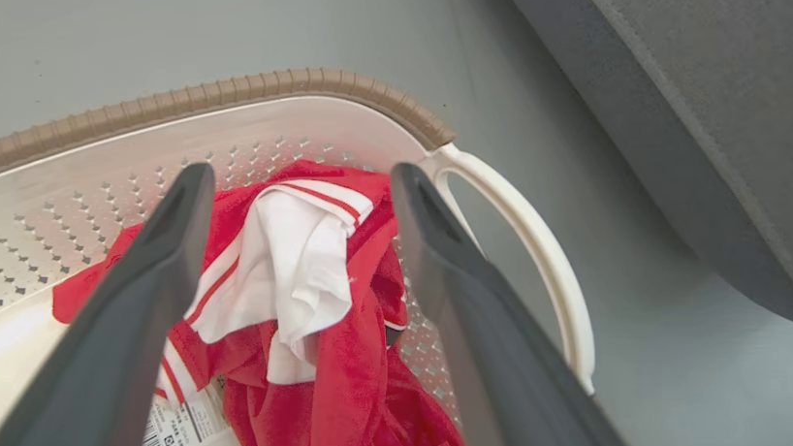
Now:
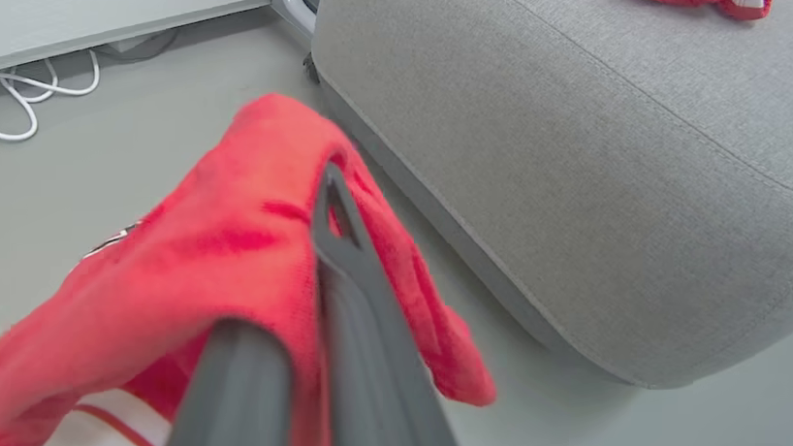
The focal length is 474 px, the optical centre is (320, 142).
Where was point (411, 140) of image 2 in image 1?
out of view
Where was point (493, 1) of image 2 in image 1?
out of view
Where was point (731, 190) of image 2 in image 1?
out of view
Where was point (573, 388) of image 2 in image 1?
[701, 306]
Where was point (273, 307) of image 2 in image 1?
moved
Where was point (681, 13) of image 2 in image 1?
out of view
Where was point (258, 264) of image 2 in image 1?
moved
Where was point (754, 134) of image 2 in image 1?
out of view
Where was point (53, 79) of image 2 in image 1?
out of view
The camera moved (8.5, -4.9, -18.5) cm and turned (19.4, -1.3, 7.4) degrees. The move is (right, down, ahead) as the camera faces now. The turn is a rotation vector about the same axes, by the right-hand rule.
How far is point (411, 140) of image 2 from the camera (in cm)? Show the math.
Same point in image 1: out of view, so can't triangulate
Estimated depth: about 53.3 cm
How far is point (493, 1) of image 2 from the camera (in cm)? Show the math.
Same point in image 1: out of view, so can't triangulate
Estimated depth: about 42.4 cm
